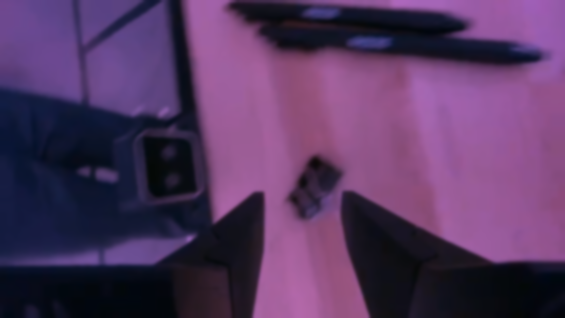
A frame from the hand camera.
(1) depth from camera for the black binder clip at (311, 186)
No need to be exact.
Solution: About 16 centimetres.
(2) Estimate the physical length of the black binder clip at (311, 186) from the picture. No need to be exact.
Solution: About 3 centimetres.
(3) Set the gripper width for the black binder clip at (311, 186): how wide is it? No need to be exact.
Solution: About 2 centimetres.
